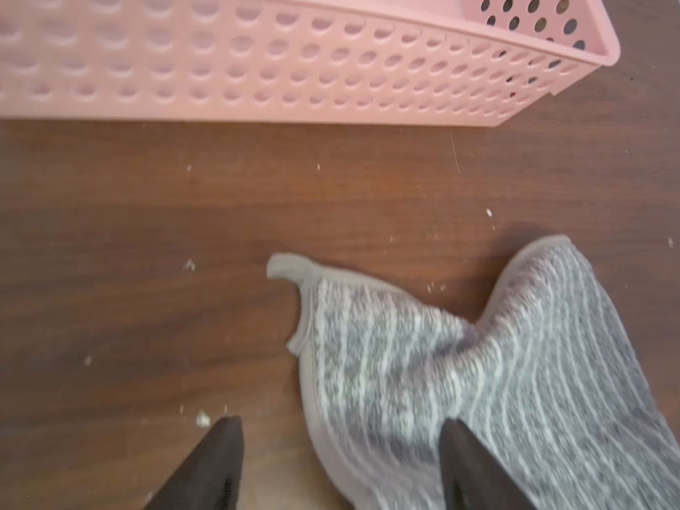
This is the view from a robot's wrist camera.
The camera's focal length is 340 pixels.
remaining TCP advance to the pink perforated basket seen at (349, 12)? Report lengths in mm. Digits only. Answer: 84
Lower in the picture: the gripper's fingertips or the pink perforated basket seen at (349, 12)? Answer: the gripper's fingertips
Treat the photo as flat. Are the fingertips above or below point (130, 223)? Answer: below
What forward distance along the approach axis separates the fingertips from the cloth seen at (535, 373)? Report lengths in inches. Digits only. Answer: 3.2
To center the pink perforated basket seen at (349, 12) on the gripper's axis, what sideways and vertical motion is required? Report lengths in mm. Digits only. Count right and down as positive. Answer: (4, -96)
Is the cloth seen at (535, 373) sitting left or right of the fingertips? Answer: right
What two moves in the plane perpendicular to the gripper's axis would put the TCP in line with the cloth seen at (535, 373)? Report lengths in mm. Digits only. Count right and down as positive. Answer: (119, 79)
